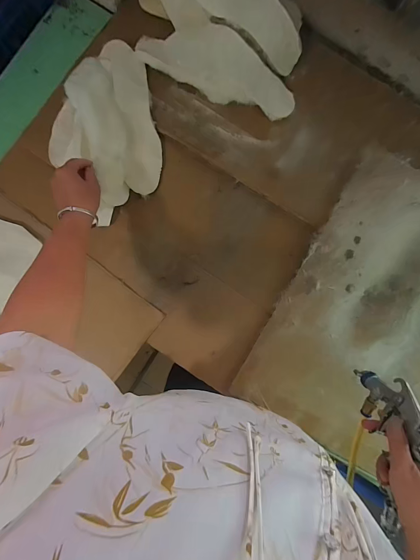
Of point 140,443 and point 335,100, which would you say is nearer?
point 140,443

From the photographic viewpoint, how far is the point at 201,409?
310 mm

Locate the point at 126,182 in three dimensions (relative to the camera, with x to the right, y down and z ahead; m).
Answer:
(-0.164, -0.191, 0.546)

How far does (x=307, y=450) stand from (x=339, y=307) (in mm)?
303

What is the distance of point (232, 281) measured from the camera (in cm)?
55.6

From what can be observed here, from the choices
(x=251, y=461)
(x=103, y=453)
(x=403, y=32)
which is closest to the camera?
(x=103, y=453)

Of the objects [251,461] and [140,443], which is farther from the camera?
[251,461]

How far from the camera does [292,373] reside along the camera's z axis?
0.542 metres

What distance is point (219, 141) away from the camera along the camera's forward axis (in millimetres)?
567

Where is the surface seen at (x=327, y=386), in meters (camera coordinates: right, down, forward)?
(0.229, 0.209, 0.541)

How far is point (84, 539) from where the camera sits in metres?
0.153

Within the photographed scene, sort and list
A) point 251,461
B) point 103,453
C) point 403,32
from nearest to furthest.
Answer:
point 103,453, point 251,461, point 403,32

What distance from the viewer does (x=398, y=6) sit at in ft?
1.569

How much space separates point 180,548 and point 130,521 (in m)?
0.034

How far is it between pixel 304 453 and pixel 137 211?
1.606ft

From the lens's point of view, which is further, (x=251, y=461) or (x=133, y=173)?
(x=133, y=173)

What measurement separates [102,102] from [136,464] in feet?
1.908

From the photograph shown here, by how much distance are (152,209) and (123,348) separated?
0.276 meters

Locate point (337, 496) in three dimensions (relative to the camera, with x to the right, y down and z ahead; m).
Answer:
(0.123, 0.209, 0.268)

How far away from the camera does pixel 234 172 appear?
0.558 meters

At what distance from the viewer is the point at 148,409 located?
0.878ft

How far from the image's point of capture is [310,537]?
21.8 centimetres

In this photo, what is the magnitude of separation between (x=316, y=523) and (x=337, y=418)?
0.355 meters
